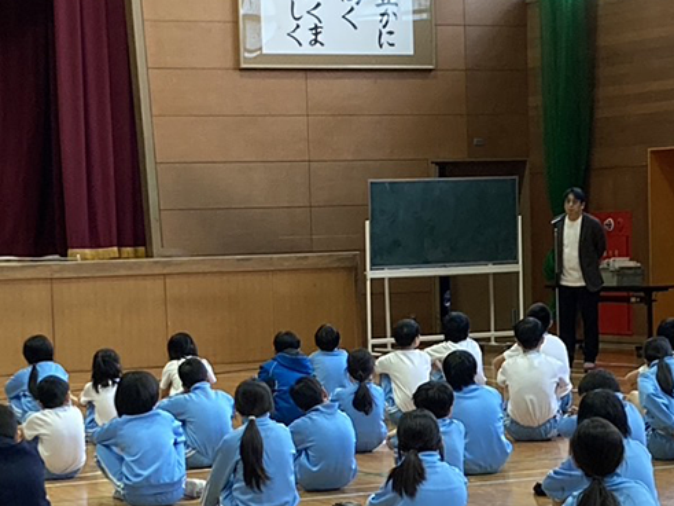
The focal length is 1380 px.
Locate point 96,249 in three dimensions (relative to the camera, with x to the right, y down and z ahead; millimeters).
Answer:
(-2521, -36, 14493)

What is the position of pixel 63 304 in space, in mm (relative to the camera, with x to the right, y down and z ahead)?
(-2551, 481, 12898)

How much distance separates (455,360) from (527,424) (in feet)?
5.59

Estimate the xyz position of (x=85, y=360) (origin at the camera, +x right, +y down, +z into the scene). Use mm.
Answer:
(-2351, 1009, 12926)

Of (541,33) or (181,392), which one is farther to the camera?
(541,33)

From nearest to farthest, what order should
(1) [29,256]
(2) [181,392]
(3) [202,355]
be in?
(2) [181,392] < (3) [202,355] < (1) [29,256]

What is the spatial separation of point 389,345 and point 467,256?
1.34 m

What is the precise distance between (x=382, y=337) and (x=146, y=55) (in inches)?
159

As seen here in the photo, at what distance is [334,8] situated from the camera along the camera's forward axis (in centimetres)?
1507

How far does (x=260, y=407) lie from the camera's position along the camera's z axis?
21.0ft

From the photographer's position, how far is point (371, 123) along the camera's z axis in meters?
15.4

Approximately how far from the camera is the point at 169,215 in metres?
14.6

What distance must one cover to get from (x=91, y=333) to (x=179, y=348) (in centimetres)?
402

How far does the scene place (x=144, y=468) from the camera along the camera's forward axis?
7.21m

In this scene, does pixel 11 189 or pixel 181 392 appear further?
pixel 11 189

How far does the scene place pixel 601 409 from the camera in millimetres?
4984

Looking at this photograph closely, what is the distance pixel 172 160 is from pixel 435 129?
3098 millimetres

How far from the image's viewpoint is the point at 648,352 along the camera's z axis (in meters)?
8.03

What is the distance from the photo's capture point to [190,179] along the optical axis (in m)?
14.7

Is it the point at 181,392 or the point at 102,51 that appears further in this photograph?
the point at 102,51

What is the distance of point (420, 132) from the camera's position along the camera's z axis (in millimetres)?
15679

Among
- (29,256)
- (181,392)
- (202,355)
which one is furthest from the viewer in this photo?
(29,256)

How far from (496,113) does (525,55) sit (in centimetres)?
78
